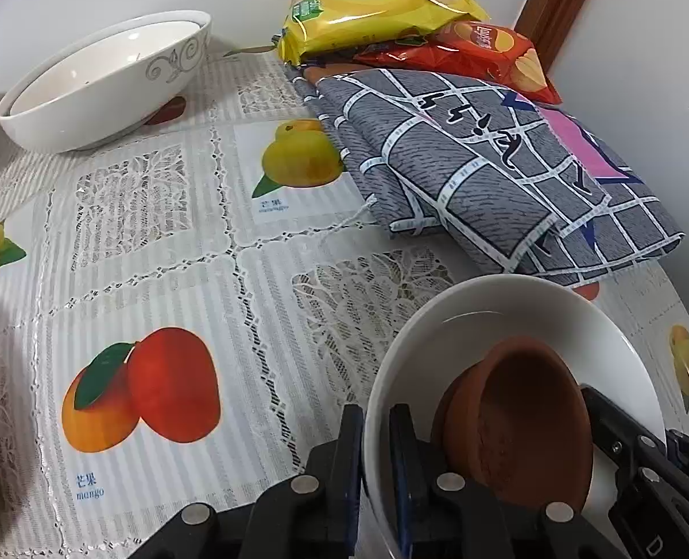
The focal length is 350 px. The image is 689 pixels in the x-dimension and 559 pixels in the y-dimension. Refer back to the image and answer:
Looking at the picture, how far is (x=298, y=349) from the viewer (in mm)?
152

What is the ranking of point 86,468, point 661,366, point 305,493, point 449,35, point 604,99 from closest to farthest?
point 305,493, point 86,468, point 661,366, point 449,35, point 604,99

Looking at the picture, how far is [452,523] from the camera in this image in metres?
0.062

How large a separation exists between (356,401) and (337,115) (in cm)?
17.1

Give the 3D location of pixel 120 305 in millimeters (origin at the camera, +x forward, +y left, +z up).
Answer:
(151, 112, -9)

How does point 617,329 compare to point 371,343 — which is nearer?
point 617,329

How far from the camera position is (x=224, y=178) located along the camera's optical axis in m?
0.203

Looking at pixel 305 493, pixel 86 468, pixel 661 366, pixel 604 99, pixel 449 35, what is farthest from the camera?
pixel 604 99

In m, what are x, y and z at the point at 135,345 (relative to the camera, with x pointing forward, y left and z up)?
(0.142, 0.098, -0.027)

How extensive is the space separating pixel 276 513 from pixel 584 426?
11.7cm

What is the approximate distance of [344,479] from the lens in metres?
0.076

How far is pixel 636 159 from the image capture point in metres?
0.331

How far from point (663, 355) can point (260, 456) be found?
28.3 centimetres

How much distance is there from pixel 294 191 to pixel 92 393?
15.4 cm

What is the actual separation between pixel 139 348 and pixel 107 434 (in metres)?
0.043

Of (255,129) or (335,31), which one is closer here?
(255,129)

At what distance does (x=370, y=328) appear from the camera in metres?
0.162

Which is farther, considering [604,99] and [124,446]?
[604,99]

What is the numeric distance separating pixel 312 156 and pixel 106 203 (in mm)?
137

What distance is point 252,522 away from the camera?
5.9cm

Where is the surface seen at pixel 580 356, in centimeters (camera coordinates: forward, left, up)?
(12.4, -10.1, -3.0)

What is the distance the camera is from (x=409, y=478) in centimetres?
7.4

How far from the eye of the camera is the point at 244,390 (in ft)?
0.456
